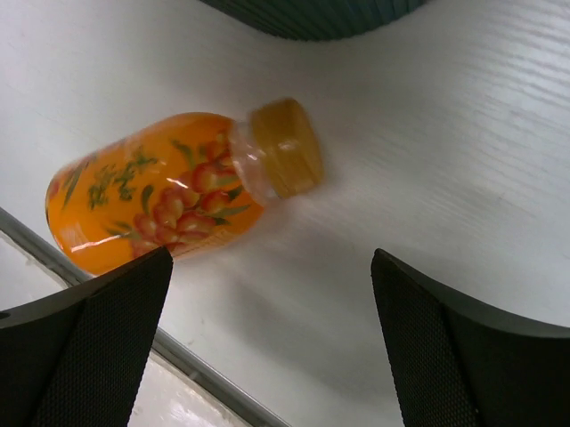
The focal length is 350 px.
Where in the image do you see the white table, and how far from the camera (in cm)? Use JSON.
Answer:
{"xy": [463, 133], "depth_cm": 14.0}

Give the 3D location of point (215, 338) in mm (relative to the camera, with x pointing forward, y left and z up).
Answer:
(204, 41, -70)

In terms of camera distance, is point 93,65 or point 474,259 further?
point 93,65

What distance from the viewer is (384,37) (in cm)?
14.5

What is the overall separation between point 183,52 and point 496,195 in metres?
0.166

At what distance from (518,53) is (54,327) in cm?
17.1

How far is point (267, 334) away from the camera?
0.190 metres

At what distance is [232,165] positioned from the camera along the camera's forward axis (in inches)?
4.96

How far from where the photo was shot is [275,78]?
0.549 ft

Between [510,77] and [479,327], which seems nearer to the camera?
[479,327]

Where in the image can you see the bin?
[312,13]

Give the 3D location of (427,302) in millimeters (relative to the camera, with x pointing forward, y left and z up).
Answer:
(91, -37, -22)

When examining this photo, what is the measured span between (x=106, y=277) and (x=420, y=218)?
0.124 metres

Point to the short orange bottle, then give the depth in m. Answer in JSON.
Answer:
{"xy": [169, 196], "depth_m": 0.128}

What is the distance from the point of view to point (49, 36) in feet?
0.725

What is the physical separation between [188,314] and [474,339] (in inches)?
6.84

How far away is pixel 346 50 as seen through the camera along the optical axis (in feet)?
0.499

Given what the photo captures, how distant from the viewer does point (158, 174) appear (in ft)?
0.419

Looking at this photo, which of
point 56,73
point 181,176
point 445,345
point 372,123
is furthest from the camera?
point 56,73

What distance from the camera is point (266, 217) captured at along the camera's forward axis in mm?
181
